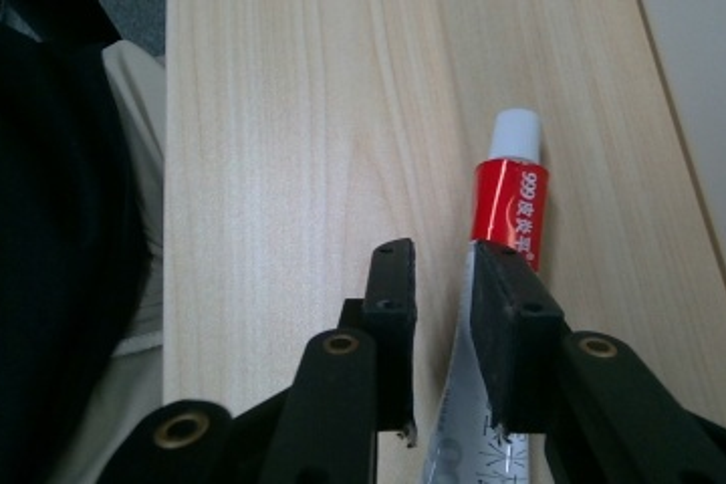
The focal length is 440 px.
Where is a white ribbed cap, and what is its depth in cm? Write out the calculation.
Pixel: (517, 138)
Endpoints: (495, 132), (539, 136)
Apparent size = √((539 - 495)² + (136 - 132)²) = 44 px
Physical size ≈ 1.3 cm
Distance = focal length · physical size / apparent size = 440 · 1.3 / 44 = 13.0 cm
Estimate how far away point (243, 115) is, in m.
0.156
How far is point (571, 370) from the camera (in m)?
0.064
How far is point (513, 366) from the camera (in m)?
0.072
